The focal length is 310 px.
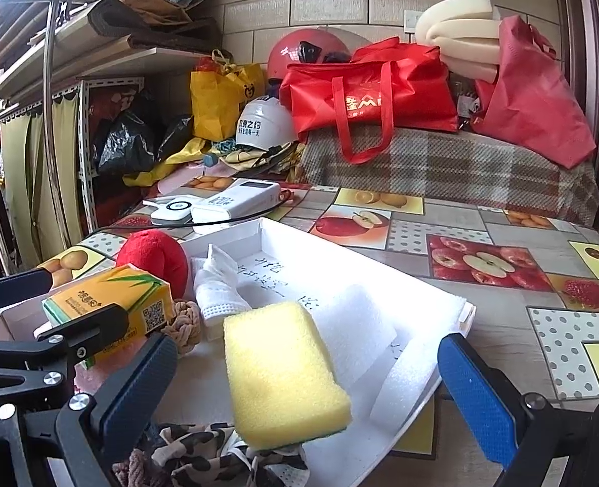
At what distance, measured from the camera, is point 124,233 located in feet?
1.34

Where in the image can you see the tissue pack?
[115, 297]

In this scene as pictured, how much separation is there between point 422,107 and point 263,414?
0.67 meters

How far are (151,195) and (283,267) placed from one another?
0.83m

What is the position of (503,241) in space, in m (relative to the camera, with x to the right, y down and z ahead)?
(0.303, -0.003, 0.393)

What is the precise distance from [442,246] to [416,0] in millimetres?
896

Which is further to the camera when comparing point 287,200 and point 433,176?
point 433,176

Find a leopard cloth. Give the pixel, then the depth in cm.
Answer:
[230,474], 10.4 cm

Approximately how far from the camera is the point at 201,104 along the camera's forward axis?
833mm

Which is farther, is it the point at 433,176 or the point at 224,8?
the point at 224,8

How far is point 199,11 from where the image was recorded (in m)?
0.95

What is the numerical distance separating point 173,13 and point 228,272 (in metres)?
0.98

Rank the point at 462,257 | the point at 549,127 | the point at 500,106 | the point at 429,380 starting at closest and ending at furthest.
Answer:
the point at 429,380 → the point at 462,257 → the point at 549,127 → the point at 500,106

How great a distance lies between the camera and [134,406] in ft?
0.24

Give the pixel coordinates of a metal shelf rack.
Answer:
(48, 104)

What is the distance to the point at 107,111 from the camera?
0.90 metres

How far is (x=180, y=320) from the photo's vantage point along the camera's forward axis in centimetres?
19.9

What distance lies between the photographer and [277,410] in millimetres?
101

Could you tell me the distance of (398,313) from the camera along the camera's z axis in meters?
0.23

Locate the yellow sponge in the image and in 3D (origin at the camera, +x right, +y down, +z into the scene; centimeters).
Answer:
(283,372), at (-0.6, 4.9, 11.2)

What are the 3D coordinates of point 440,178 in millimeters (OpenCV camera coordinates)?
(315, -144, 637)
